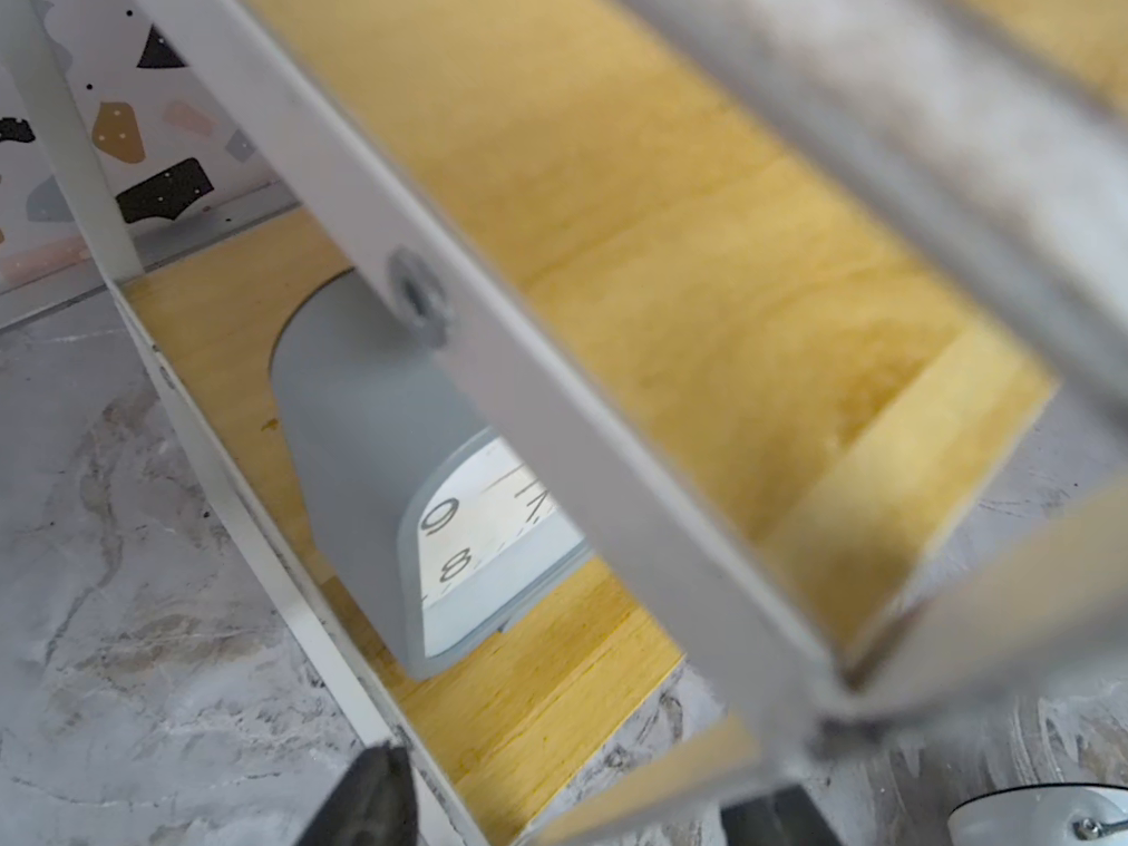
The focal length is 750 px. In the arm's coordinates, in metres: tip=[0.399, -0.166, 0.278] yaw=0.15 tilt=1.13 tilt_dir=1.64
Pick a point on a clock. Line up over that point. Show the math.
Clock: pixel (447, 541)
Where the gripper would land: (573, 781)
Gap right in the image: about -0.018 m
Gap up in the image: about 0.045 m
Image right, in the arm's axes = (cos(yaw), sin(yaw)) = (cos(0.15), sin(0.15)) = (0.989, 0.149)
Image up, in the arm's axes = (-sin(yaw), cos(yaw)) = (-0.149, 0.989)
Move = gap right * image right + gap up * image up = -0.018 * (0.989, 0.149) + 0.045 * (-0.149, 0.989) = (-0.025, 0.042) m
New position = tip + move = (0.399, -0.166) + (-0.025, 0.042) = (0.374, -0.124) m
Length of the move = sqrt((-0.025)^2 + 0.042^2) = 0.049 m
Lined up before the move (within 0.02 m)? 0.049 >= 0.02, so no
